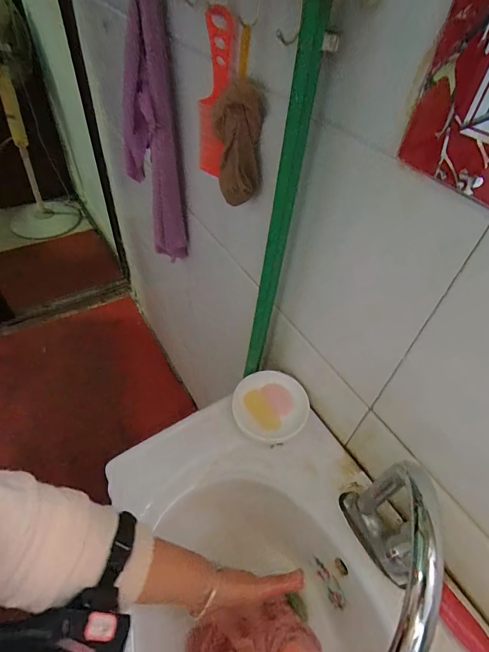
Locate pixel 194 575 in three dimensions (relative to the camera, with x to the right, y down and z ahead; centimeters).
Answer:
(-5.7, 28.5, 41.3)

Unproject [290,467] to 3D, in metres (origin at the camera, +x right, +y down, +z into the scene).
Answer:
(0.073, 0.225, 0.575)

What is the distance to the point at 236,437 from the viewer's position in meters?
0.60

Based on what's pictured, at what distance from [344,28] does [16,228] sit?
252.5cm

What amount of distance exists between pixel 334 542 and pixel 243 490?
0.515ft

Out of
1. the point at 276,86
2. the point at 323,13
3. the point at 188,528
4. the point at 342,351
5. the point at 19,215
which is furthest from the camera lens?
the point at 19,215

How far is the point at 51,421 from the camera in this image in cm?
143.1

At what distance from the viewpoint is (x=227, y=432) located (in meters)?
0.60

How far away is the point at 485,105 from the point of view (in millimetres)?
1285

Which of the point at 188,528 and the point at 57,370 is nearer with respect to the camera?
the point at 188,528

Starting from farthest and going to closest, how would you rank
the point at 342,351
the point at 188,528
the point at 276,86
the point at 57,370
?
1. the point at 57,370
2. the point at 188,528
3. the point at 342,351
4. the point at 276,86

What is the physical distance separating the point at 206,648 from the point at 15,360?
4.828 ft

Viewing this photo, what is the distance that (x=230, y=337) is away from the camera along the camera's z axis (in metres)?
1.79

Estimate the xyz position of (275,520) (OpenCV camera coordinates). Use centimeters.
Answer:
(5.0, 31.1, 57.8)

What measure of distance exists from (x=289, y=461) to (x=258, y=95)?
20.51 inches

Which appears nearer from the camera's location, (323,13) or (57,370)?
(323,13)

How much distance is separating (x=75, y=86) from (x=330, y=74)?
1607 mm

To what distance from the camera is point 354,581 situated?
52.8 centimetres

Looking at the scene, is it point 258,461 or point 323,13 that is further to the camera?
point 258,461

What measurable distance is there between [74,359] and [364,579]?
4.780 feet

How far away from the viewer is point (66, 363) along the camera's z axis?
1.60 metres

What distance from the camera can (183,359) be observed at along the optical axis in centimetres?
192.9

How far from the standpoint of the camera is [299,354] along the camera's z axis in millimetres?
609
